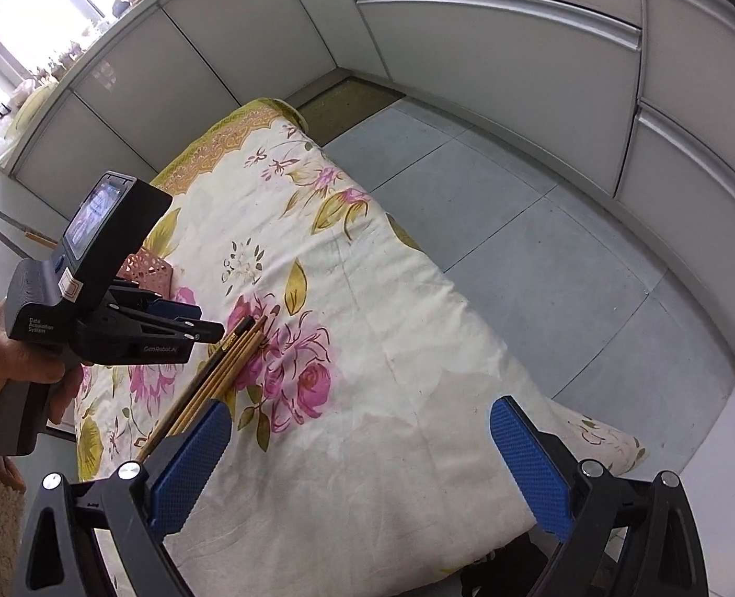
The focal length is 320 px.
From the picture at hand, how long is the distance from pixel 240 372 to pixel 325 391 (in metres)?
0.091

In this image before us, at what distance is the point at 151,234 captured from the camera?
1.516ft

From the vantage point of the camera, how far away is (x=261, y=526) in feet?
0.626

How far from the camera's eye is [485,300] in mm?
542

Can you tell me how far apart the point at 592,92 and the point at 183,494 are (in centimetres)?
59.2

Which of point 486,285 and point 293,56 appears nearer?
point 486,285

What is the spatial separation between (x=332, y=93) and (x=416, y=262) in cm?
120.0

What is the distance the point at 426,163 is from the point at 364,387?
2.217ft

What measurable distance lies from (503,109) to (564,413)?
1.975 feet

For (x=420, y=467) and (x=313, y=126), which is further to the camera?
(x=313, y=126)

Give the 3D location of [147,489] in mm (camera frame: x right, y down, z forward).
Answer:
(-58, 49, 59)

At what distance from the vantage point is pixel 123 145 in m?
0.816

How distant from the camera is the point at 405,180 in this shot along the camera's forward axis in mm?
739

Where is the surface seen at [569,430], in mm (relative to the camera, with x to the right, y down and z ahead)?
(127, 81, 161)

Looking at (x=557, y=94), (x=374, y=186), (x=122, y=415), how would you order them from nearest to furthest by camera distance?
(x=122, y=415) → (x=557, y=94) → (x=374, y=186)

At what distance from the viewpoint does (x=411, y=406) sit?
0.640ft

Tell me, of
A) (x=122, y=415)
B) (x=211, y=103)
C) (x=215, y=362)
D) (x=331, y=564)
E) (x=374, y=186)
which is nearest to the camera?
(x=331, y=564)

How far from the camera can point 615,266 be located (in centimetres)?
46.8

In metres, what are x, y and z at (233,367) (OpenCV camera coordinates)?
(-0.117, 0.060, 0.259)

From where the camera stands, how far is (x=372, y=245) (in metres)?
0.267

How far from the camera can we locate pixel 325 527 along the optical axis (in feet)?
0.579

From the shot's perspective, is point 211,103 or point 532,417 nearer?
point 532,417

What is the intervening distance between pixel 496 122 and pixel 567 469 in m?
0.730
